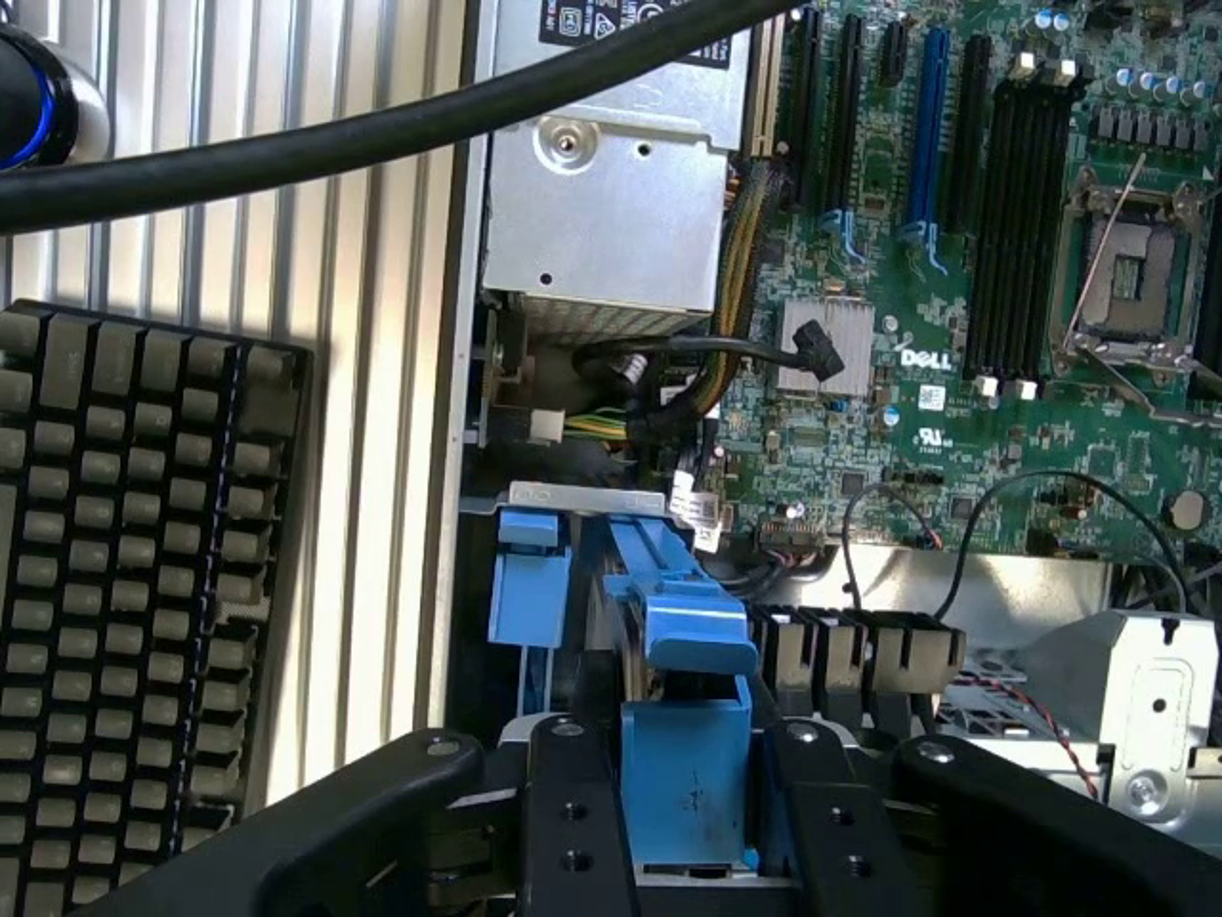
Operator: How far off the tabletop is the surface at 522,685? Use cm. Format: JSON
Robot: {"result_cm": 12.4}
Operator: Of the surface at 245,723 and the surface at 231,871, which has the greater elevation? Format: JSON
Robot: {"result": "surface at 231,871"}
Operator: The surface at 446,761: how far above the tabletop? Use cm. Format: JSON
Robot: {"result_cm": 26.3}
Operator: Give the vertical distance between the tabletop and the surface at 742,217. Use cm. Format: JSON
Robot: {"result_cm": 9.9}
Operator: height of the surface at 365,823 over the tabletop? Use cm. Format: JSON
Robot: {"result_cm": 27.4}
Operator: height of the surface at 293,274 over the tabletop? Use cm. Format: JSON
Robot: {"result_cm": 0.0}
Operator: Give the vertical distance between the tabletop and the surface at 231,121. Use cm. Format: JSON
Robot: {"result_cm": 0.0}
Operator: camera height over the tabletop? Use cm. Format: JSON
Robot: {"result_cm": 35.8}
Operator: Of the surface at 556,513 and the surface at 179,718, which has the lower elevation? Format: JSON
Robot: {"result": "surface at 179,718"}
